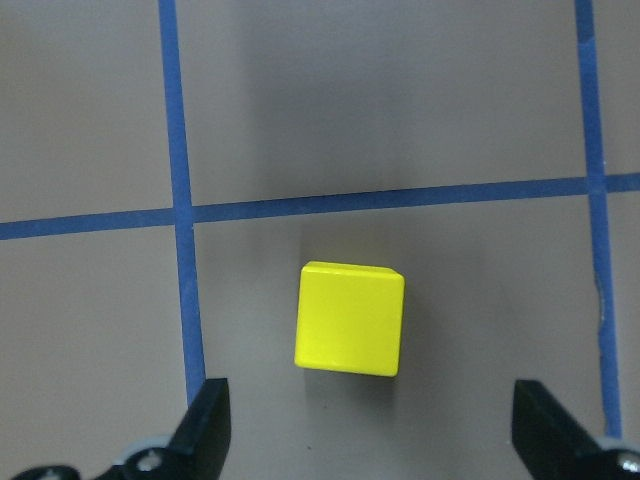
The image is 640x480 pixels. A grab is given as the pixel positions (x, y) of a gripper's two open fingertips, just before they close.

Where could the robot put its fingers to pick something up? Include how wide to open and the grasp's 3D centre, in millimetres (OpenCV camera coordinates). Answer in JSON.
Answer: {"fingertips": [[283, 304], [416, 315]], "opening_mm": 73, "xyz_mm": [12, 39, 256]}

